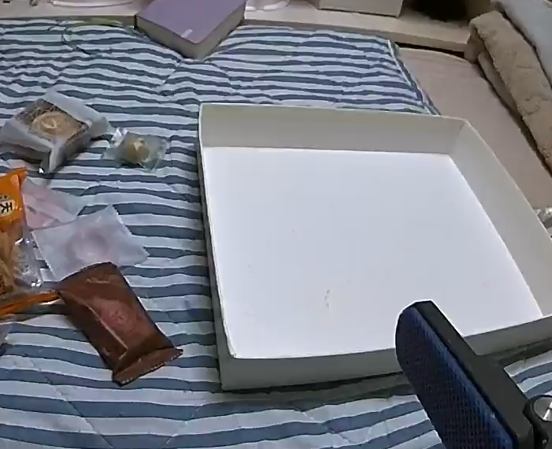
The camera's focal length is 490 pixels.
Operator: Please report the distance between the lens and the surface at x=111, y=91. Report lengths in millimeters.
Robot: 493 millimeters.
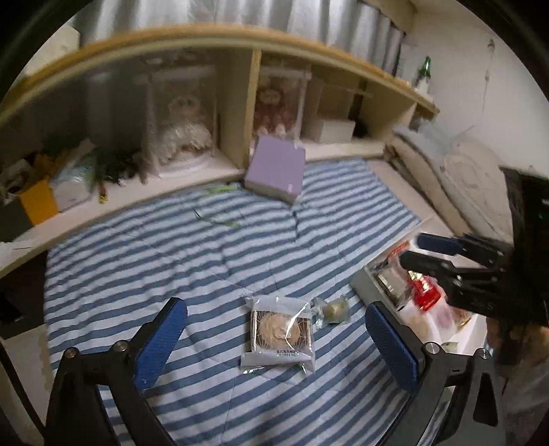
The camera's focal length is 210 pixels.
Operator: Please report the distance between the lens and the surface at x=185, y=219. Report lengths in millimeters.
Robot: 339 millimeters.
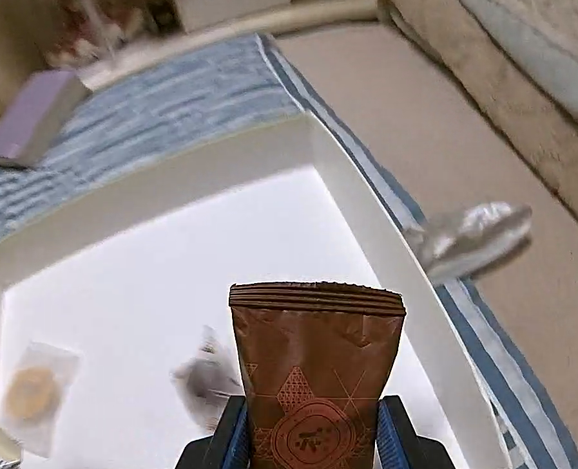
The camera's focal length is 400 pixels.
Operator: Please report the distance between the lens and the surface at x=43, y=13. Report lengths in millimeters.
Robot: 468 millimeters.
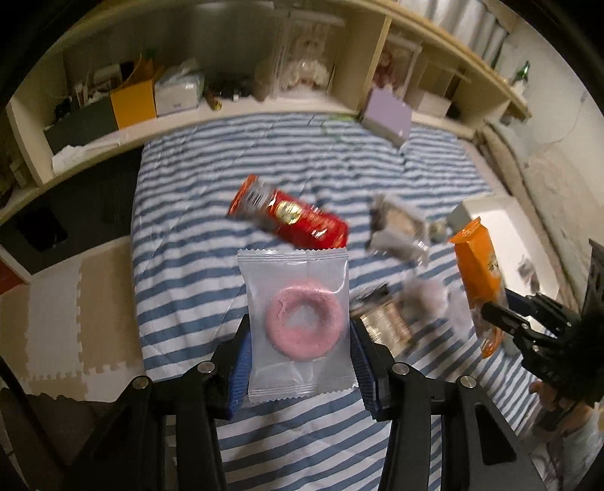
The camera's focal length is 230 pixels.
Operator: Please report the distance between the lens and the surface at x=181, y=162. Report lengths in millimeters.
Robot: 303 millimeters.
